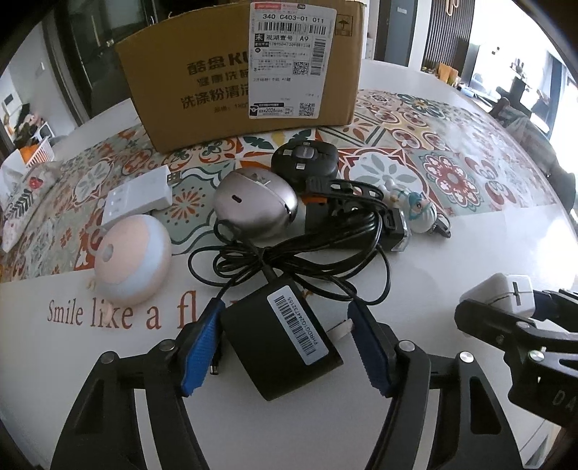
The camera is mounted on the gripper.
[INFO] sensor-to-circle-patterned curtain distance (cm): circle-patterned curtain not visible
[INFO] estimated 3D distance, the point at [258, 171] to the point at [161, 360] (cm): 13.1
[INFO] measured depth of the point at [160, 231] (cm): 13.6
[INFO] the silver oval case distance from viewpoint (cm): 13.6
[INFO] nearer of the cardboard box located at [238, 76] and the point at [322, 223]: point at [322, 223]
